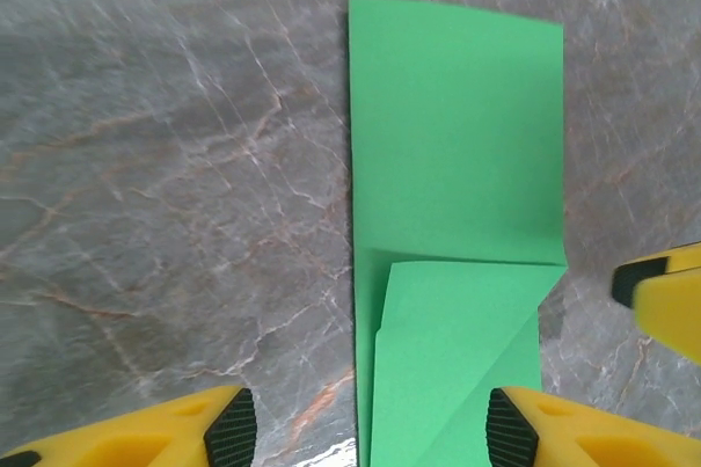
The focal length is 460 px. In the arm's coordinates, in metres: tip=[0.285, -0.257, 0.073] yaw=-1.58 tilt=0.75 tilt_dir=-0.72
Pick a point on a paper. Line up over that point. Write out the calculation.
Paper: at (458, 133)
Spot straight below the gripper: (271, 361)
Gap right in the image ≈ 0.079 m
Gap up in the image ≈ 0.088 m
Image right, in the arm's axes = (cos(yaw), sin(yaw)) = (cos(-1.58), sin(-1.58)) = (-0.009, -1.000)
Image up, in the arm's axes = (-sin(yaw), cos(yaw)) = (1.000, -0.009)
Move = gap right * image right + gap up * image up = 0.079 * (-0.009, -1.000) + 0.088 * (1.000, -0.009) = (0.087, -0.080) m
Target = tip + move = (0.285, -0.257) + (0.087, -0.080) = (0.372, -0.337) m
Distance to move = sqrt(0.087^2 + (-0.080)^2) = 0.118 m
Lined up to begin with (within 0.02 m)? 0.118 >= 0.02, so no
